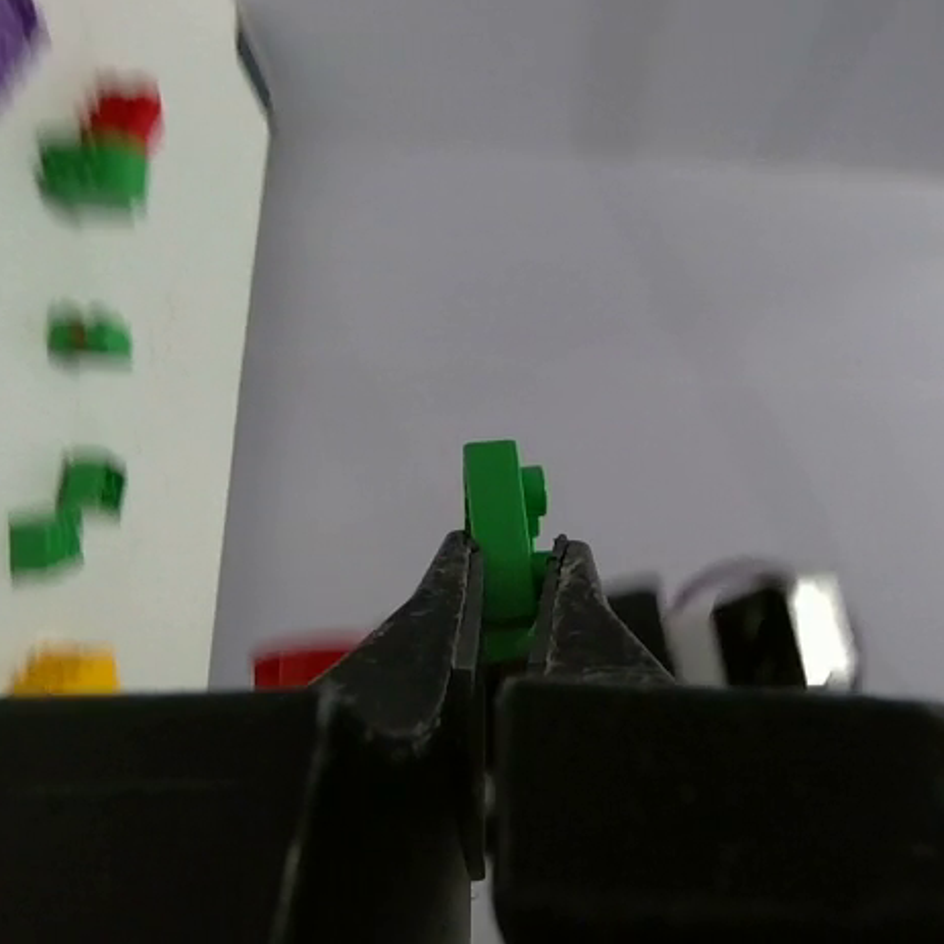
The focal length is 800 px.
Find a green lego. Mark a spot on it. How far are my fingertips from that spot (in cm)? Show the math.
Where the fingertips would meet: at (524, 554), depth ≈ 14.9 cm
Green lego: at (41, 539), depth ≈ 41.4 cm
Forward = object depth - fingertip depth = 41.4 - 14.9 = 26.5 cm
Right of the fingertips ≈ -26.2 cm
Down from the fingertips ≈ 2.2 cm
Distance = √(forward² + right² + down²) = √(26.5² + (-26.2)² + 2.2²) = 37.3 cm
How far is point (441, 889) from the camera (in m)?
0.066
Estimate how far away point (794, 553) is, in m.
0.826
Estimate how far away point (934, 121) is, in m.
0.817
